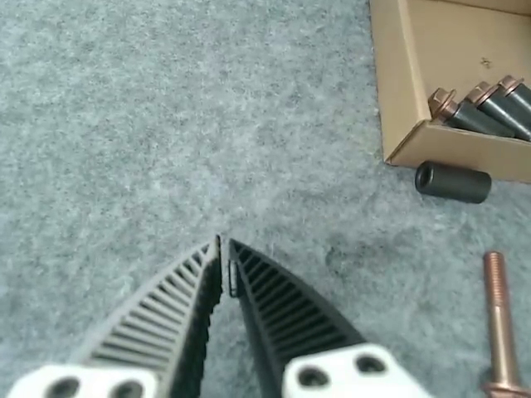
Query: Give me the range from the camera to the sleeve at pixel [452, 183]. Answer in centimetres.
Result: 19.1 cm
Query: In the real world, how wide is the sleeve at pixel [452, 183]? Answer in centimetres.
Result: 1.7 cm
